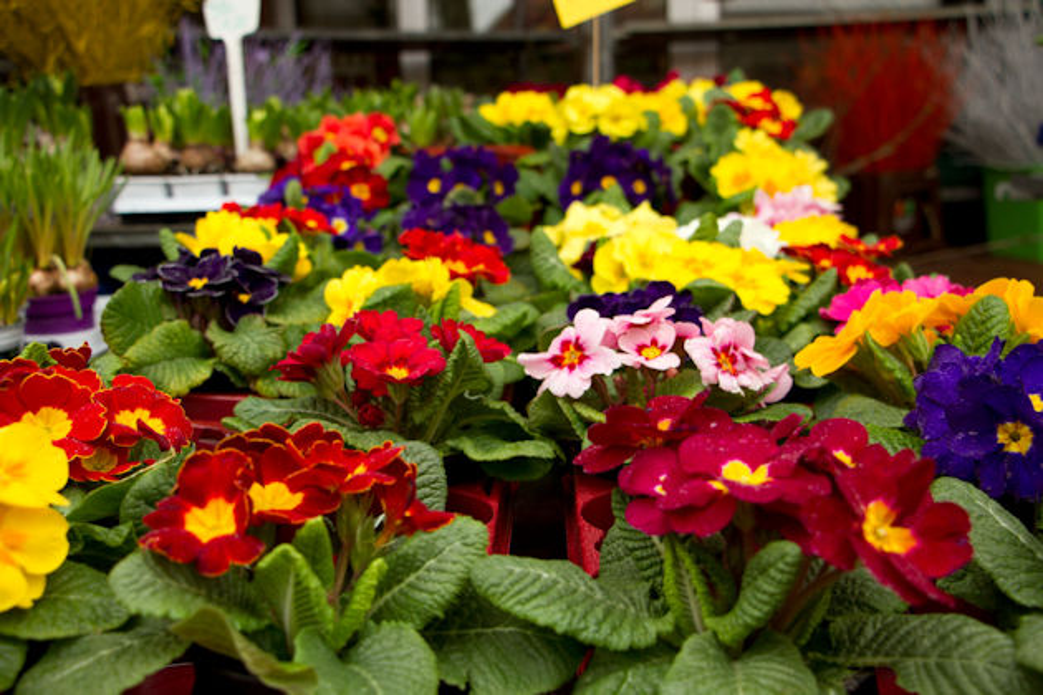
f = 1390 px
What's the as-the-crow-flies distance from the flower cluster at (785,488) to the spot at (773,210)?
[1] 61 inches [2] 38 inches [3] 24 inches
3
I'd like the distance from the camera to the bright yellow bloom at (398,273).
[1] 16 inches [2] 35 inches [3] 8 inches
2
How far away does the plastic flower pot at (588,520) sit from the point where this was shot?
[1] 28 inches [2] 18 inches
1
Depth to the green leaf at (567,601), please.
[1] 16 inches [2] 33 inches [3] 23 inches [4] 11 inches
3
